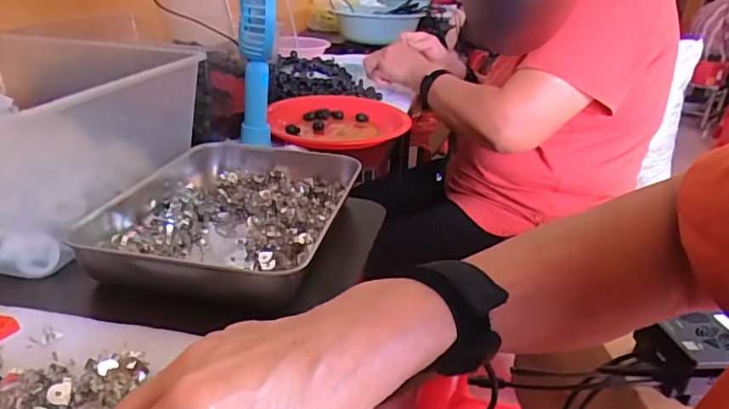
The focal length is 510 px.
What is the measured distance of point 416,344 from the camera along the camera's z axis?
229 millimetres

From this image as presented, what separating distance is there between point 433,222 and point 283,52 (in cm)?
54.7

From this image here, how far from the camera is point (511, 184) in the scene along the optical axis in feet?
2.959

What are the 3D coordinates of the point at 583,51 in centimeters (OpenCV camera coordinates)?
(31.7, -22.2, 74.3)

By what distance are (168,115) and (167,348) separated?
366mm

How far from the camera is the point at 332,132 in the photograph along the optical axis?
2.578 feet

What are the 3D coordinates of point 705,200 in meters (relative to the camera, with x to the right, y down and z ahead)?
(0.181, -0.002, 0.271)

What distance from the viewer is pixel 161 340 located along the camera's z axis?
33.9 centimetres

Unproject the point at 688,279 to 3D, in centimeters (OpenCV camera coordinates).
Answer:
(18.9, 4.4, 29.8)

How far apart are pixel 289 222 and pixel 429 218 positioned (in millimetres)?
512

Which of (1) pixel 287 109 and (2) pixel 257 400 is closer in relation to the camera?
(2) pixel 257 400

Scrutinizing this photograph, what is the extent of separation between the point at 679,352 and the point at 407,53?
0.695 metres

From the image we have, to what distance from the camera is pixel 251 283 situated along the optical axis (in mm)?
367

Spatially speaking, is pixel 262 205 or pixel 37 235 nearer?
pixel 37 235

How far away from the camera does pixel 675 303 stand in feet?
1.010

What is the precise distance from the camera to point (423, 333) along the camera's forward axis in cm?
23.1

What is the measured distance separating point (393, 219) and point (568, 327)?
688mm

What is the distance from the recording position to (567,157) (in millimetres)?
861

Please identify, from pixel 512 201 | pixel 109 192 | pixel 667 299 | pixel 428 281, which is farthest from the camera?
pixel 512 201

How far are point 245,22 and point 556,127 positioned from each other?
0.480 meters

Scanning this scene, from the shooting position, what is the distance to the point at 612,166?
2.866ft

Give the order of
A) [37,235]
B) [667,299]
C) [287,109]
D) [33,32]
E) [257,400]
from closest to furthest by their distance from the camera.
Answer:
[257,400] → [667,299] → [37,235] → [33,32] → [287,109]

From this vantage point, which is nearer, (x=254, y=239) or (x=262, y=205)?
(x=254, y=239)
